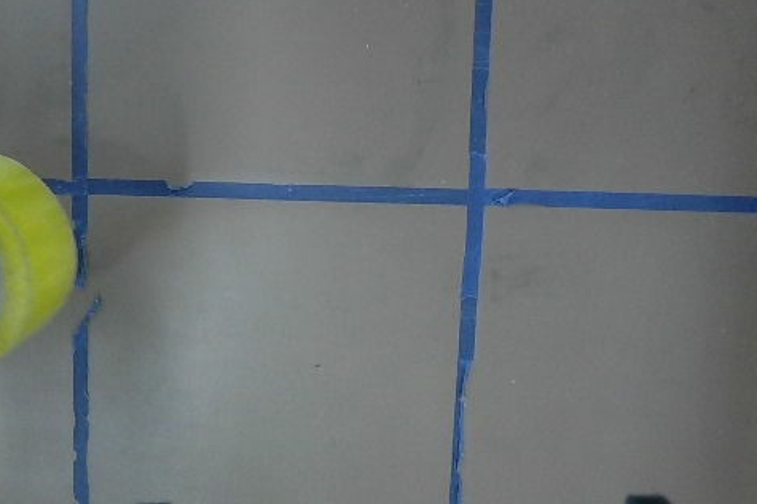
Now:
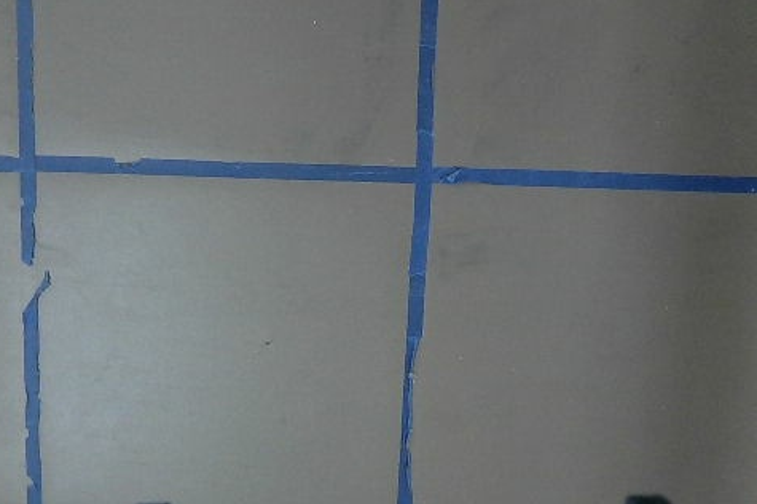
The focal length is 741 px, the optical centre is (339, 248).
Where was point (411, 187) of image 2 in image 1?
[463, 209]
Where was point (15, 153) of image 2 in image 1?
[67, 177]
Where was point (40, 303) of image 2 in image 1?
[90, 327]
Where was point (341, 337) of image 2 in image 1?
[392, 360]
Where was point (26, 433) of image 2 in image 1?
[74, 456]
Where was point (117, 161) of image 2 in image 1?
[168, 184]
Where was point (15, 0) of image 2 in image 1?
[69, 26]
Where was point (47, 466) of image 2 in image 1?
[95, 490]
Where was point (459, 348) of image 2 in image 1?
[512, 371]
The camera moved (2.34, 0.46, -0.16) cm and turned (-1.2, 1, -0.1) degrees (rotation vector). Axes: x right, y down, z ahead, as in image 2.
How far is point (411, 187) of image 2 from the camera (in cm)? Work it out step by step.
Same point in image 1: (463, 209)
Lens distortion: small
With the camera's turn undone = (463, 209) rotated by (1.2, -1, 0.1) degrees = (450, 194)
Parallax in x = 450 - 411 = 39 px
Pixels from centre = 450 - 339 = 111 px
Depth = (focal length · move right - pixels from centre · move ahead) / parallax = (741 · 2.34 - 111 · (-0.16)) / 39 = (1733.94 - (-17.76)) / 39 = 1751.7 / 39 = 44.9 cm
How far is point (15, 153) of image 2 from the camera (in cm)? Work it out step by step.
Same point in image 1: (67, 177)
Lens distortion: small
With the camera's turn undone = (67, 177) rotated by (1.2, -1, 0.1) degrees = (52, 160)
Parallax in x = 52 - 15 = 37 px
Pixels from centre = 52 - 339 = -287 px
Depth = (focal length · move right - pixels from centre · move ahead) / parallax = (741 · 2.34 - (-287) · (-0.16)) / 37 = (1733.94 - 45.92) / 37 = 1688.02 / 37 = 45.6 cm
